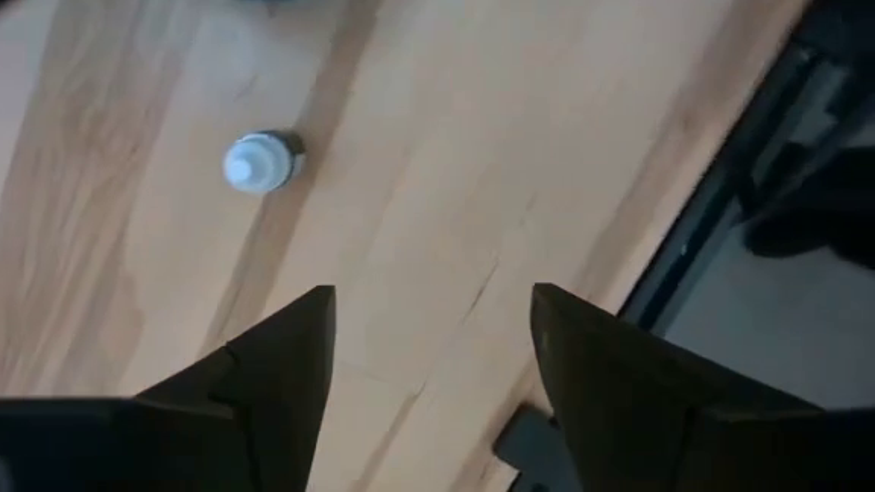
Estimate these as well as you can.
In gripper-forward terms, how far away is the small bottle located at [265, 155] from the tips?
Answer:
About 4.7 cm
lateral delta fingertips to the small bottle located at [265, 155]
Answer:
Left: 4.8 cm
